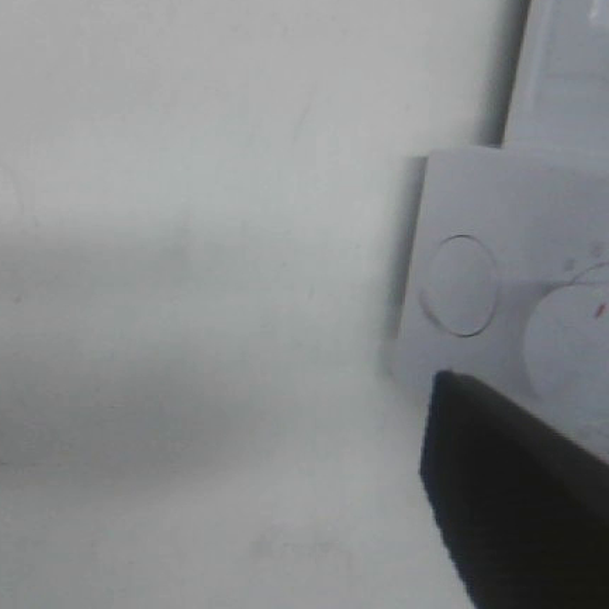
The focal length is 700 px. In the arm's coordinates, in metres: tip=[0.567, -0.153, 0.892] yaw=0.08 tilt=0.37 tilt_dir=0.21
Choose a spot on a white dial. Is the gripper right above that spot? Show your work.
White dial: at (597, 348)
Where the gripper would land: (55, 220)
Offset right in the picture ≈ 0.118 m
Offset up in the picture ≈ -0.014 m
Picture right, in the arm's axes = (cos(yaw), sin(yaw)) = (cos(0.08), sin(0.08)) = (0.997, 0.080)
Picture up, in the arm's axes = (-sin(yaw), cos(yaw)) = (-0.080, 0.997)
Move = offset right × picture right + offset up × picture up = 0.118 × (0.997, 0.080) + (-0.014) × (-0.080, 0.997) = (0.119, -0.005) m
New position = tip + move = (0.567, -0.153) + (0.119, -0.005) = (0.686, -0.158) m
Length of the move = √(0.119² + (-0.005)²) = 0.119 m
Lined up (within 0.02 m)? 0.119 ≥ 0.02, so no
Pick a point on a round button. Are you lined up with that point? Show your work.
Round button: at (459, 284)
Where the gripper would land: (55, 220)
Offset right in the picture ≈ 0.135 m
Offset up in the picture ≈ -0.025 m
Picture right, in the arm's axes = (cos(yaw), sin(yaw)) = (cos(0.08), sin(0.08)) = (0.997, 0.080)
Picture up, in the arm's axes = (-sin(yaw), cos(yaw)) = (-0.080, 0.997)
Move = offset right × picture right + offset up × picture up = 0.135 × (0.997, 0.080) + (-0.025) × (-0.080, 0.997) = (0.137, -0.014) m
New position = tip + move = (0.567, -0.153) + (0.137, -0.014) = (0.704, -0.167) m
Length of the move = √(0.137² + (-0.014)²) = 0.138 m
Lined up (within 0.02 m)? 0.138 ≥ 0.02, so no
